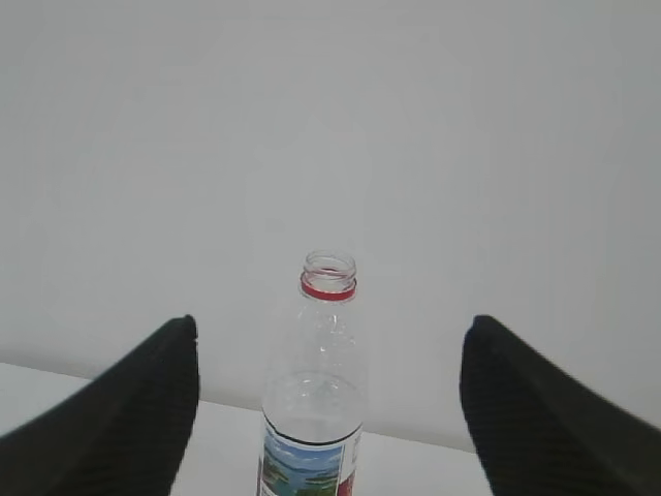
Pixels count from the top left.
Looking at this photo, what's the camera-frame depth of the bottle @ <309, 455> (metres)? 0.289 metres
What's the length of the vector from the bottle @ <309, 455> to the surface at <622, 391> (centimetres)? 29.2 centimetres
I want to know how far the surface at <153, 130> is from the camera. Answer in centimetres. 40.9 centimetres
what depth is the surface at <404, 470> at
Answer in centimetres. 43.4 centimetres
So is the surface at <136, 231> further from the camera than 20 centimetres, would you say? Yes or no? Yes
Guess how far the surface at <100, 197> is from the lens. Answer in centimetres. 44.0 centimetres
